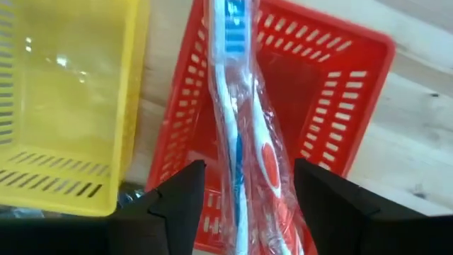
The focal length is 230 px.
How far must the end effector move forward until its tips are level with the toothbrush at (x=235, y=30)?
Counting only the direction the gripper points, the toothbrush at (x=235, y=30) is ahead of the jaw tips by 3.9 cm.
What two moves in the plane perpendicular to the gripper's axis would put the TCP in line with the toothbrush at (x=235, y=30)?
In gripper coordinates, pointing the fingers straight at the toothbrush at (x=235, y=30) calls for a shift of 0.8 cm to the left and 6.1 cm up.
